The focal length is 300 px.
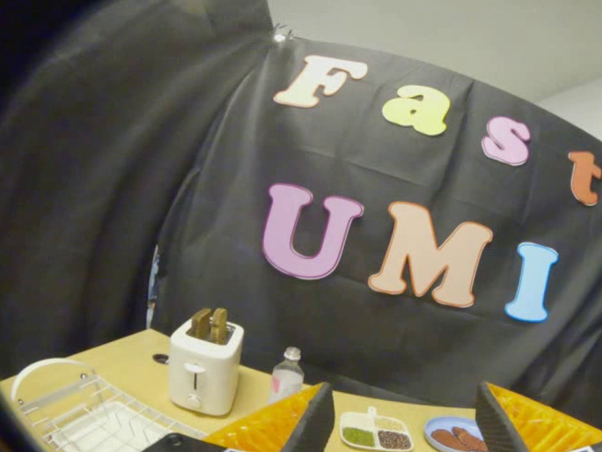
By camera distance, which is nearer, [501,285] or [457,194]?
[501,285]

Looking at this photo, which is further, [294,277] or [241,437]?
[294,277]

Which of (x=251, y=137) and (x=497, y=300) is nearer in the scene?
(x=497, y=300)

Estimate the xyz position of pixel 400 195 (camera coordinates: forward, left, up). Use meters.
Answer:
(0.945, -0.317, 0.120)

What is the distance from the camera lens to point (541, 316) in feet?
2.423

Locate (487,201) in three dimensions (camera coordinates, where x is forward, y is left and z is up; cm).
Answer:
(89.2, -62.3, 11.6)

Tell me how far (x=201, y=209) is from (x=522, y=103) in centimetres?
139.4

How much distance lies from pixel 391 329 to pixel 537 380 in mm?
597

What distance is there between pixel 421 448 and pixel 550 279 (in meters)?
0.816

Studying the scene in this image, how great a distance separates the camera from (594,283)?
2.275ft

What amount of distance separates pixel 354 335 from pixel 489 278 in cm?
49.8

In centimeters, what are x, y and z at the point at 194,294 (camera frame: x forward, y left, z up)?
(99.4, 38.8, -24.8)

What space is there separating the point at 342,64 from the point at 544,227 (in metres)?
1.130

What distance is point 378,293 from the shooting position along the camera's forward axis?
2.888ft

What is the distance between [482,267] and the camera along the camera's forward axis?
33.03 inches

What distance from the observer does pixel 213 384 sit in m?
0.481

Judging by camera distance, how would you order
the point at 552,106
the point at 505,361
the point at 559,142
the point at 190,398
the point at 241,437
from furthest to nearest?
the point at 552,106, the point at 559,142, the point at 505,361, the point at 190,398, the point at 241,437

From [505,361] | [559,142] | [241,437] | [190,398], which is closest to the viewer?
[241,437]

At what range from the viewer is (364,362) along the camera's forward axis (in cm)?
83.8

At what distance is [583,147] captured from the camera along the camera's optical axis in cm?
87.5

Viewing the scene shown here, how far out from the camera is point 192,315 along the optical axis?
983mm

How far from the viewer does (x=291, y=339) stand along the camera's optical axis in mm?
901

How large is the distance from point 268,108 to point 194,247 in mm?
639
